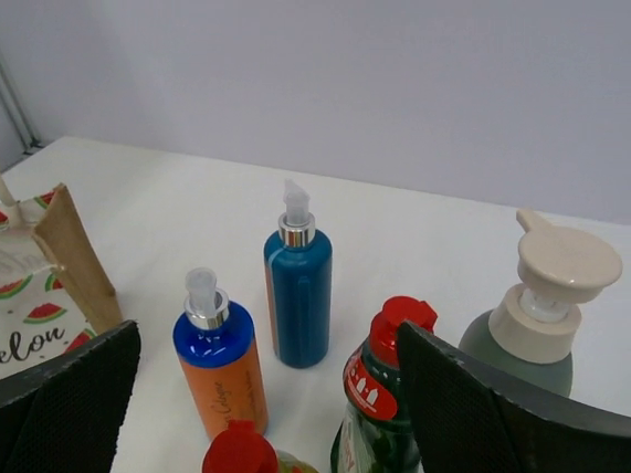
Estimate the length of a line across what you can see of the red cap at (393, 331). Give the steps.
Real size ≈ 3.4 cm
Endpoints: (374, 352), (423, 302)
Size in pixels = sqrt((423 - 374)^2 + (352 - 302)^2) = 70 px
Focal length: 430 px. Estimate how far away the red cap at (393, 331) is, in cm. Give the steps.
Distance = focal length * real size / size in pixels = 430 * 3.4 / 70 = 20.9 cm
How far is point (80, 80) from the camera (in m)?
0.739
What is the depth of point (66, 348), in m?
0.373
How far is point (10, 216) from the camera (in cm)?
39.9
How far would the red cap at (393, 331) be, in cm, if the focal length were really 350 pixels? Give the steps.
Distance = focal length * real size / size in pixels = 350 * 3.4 / 70 = 17.0 cm
